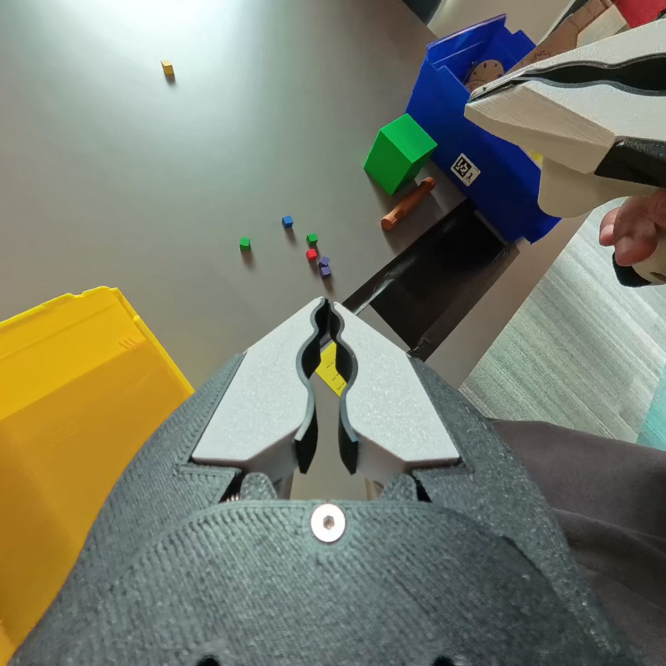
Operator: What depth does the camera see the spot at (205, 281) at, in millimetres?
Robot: Depth: 310 mm.
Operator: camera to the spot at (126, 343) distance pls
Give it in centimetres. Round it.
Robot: That's 26 cm.
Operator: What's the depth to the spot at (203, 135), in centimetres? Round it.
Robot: It's about 36 cm away.
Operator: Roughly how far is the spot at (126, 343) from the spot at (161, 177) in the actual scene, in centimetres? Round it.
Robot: Looks like 20 cm.
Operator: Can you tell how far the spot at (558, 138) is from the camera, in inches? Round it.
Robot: It's about 4 in away.
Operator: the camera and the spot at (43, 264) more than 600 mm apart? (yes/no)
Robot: no
